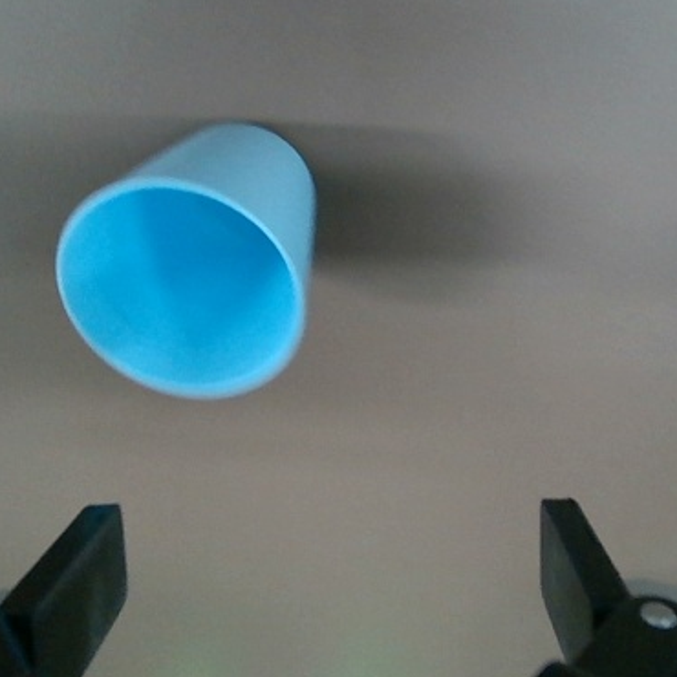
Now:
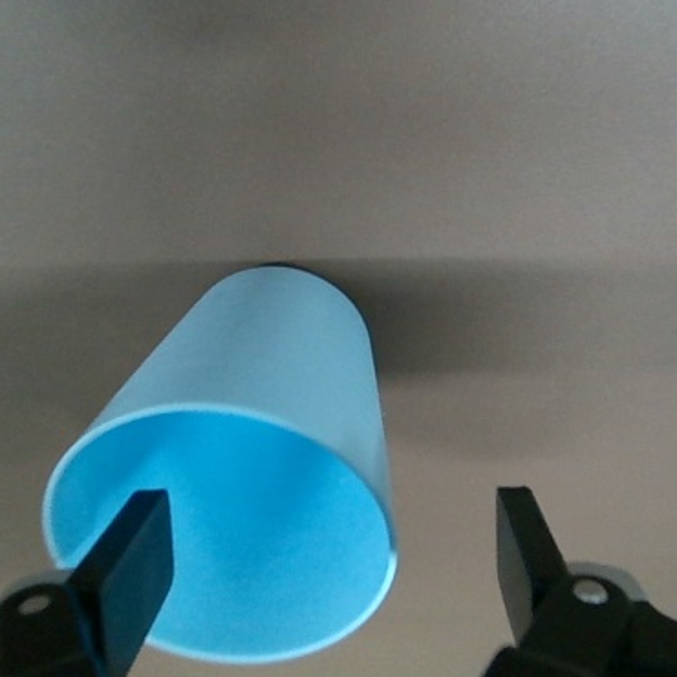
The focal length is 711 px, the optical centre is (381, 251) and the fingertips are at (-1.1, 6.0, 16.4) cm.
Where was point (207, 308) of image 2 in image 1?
[186, 142]
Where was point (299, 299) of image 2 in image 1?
[260, 144]
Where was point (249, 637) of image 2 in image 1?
[192, 369]
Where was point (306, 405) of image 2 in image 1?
[255, 198]
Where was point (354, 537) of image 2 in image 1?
[275, 303]
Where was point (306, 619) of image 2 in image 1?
[234, 359]
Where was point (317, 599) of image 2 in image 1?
[243, 345]
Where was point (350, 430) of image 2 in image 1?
[286, 225]
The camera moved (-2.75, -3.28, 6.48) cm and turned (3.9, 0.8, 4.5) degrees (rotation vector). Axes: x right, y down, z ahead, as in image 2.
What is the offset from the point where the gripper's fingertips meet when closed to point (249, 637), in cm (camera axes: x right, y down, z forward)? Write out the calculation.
Same point in image 1: (192, 369)
Lens distortion: small
Without the rotation = (192, 369) rotated by (-3.9, -0.8, -4.5) degrees = (190, 435)
Disparity in y = 435 − 637 = -202 px
Pixels from centre = 435 − 251 = 184 px
Depth = (focal length × move down − pixels from centre × move ahead) ÷ disparity = (711 × (-3.28) − 184 × 6.48) ÷ (-202) = (-2332.08 − 1192.32) ÷ (-202) = -3524.4 ÷ (-202) = 17.4 cm
Right of the camera ≈ -3.3 cm
Down from the camera ≈ 9.6 cm
Offset = (right, down, depth) − fingertips = (-3.3, 9.6, 17.4) − (-1.1, 6.0, 16.4) = (-2.2, 3.6, 1.0) cm
Between the fingers? no
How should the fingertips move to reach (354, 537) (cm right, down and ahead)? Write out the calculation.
Same point in image 1: (275, 303)
Lens distortion: small
Without the rotation = (275, 303) rotated by (-3.9, -0.8, -4.5) degrees = (270, 361)
Disparity in y = 361 − 537 = -176 px
Pixels from centre = 361 − 251 = 110 px
Depth = (focal length × move down − pixels from centre × move ahead) ÷ disparity = (711 × (-3.28) − 110 × 6.48) ÷ (-176) = (-2332.08 − 712.8) ÷ (-176) = -3044.88 ÷ (-176) = 17.3 cm
Right of the camera = (x − centre x) × depth ÷ focal length = (354 − 381) × 17.3 ÷ 711 = -0.7 cm
Down from the camera = (y − centre y) × depth ÷ focal length = (537 − 251) × 17.3 ÷ 711 = 7.0 cm
Offset = (right, down, depth) − fingertips = (-0.7, 7.0, 17.3) − (-1.1, 6.0, 16.4) = (0.4, 1.0, 0.9) cm
Between the fingers? maybe
